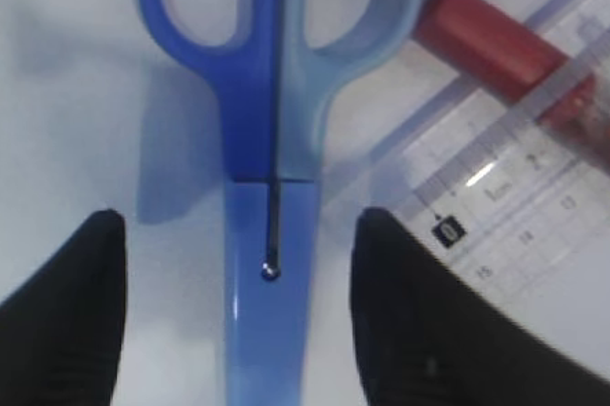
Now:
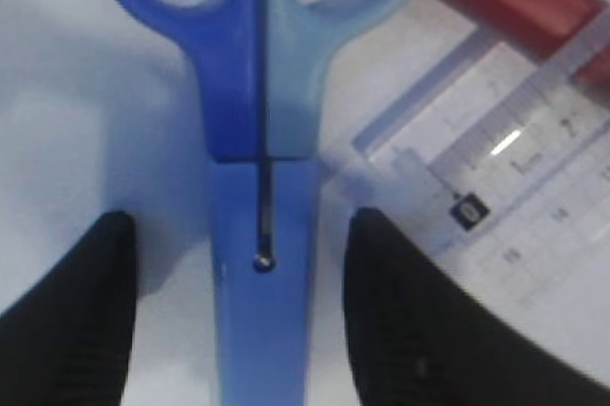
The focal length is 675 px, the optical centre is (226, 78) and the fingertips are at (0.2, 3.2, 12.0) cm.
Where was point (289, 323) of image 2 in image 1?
[291, 326]
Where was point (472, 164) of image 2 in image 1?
[452, 190]
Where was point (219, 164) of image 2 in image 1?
[235, 183]
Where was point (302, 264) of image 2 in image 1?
[304, 275]
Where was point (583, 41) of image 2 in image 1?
[546, 89]
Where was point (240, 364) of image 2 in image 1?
[246, 361]
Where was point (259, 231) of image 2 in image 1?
[267, 244]
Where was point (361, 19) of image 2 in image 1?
[361, 64]
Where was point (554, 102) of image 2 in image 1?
[521, 140]
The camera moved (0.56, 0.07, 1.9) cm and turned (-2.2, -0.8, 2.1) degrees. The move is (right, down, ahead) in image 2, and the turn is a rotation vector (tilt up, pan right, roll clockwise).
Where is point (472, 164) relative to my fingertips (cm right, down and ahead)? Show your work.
Same point in image 1: (452, 190)
Lens distortion: small
Corrected for the turn = (452, 190) rotated by (2.2, 0.8, -2.1) degrees = (465, 156)
Parallax in y = 156 − 164 = -8 px, too small to triangulate
Depth by eye ≈ 10.9 cm
Right of the camera = (x − centre x) × depth / focal length = (472 − 226) × 10.9 / 675 = 4.0 cm
Down from the camera = (y − centre y) × depth / focal length = (164 − 78) × 10.9 / 675 = 1.4 cm
From the fingertips = (right, down, depth) − fingertips = (4.0, 1.4, 10.9) − (0.2, 3.2, 12.0) = (3.8, -1.8, -1.1) cm
Is that point where the fingertips would close? no
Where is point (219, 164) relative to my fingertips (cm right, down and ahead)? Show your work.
Same point in image 1: (235, 183)
Lens distortion: small
Corrected for the turn = (235, 183) rotated by (2.2, 0.8, -2.1) degrees = (248, 156)
Parallax in x = 248 − 219 = 29 px
Pixels from centre = 248 − 226 = 22 px
Depth = (focal length × move right − pixels from centre × move ahead) / parallax = (675 × 0.56 − 22 × 1.9) / 29 = (378 − 41.8) / 29 = 336.2 / 29 = 11.6 cm
Right of the camera = (x − centre x) × depth / focal length = (219 − 226) × 11.6 / 675 = -0.1 cm
Down from the camera = (y − centre y) × depth / focal length = (164 − 78) × 11.6 / 675 = 1.5 cm
From the fingertips = (right, down, depth) − fingertips = (-0.1, 1.5, 11.6) − (0.2, 3.2, 12.0) = (-0.3, -1.7, -0.4) cm
Is that point where the fingertips would close? maybe
